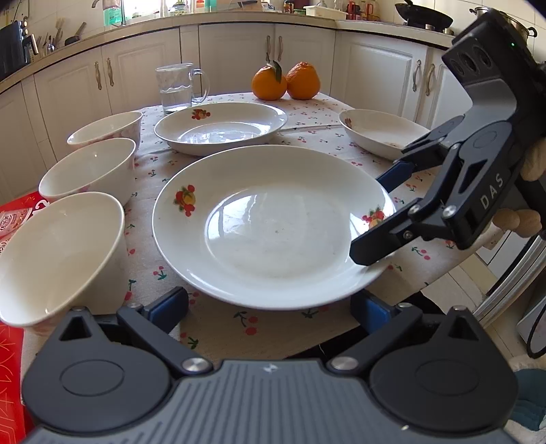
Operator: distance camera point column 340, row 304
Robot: 15.2 centimetres
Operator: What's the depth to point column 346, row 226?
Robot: 19.5 centimetres
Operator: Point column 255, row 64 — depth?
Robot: 109.7 centimetres
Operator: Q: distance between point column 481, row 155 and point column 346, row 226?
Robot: 11.9 centimetres
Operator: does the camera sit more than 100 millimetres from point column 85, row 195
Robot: yes
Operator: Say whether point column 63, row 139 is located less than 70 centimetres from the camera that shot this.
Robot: no
